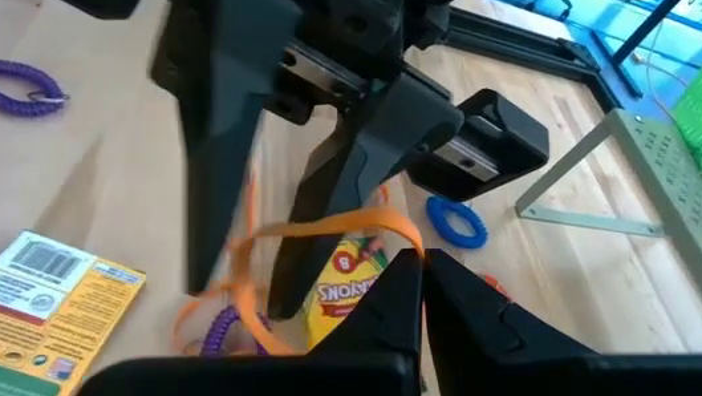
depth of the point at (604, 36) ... 118 in
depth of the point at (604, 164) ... 20 in
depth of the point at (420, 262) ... 4 in
